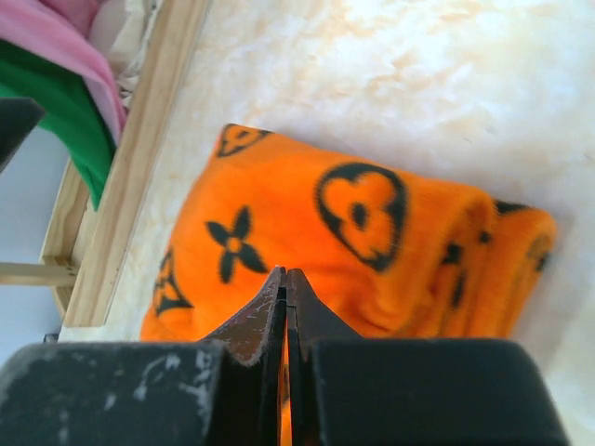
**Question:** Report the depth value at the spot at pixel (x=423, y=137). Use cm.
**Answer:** About 24.3 cm.

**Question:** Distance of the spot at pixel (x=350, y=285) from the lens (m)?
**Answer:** About 0.184 m.

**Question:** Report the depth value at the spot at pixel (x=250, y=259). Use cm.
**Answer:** About 22.9 cm.

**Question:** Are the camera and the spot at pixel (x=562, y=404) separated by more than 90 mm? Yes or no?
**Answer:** Yes.

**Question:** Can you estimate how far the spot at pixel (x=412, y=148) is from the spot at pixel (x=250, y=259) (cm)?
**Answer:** About 13.1 cm.

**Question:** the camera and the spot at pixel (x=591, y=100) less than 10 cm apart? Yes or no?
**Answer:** No.

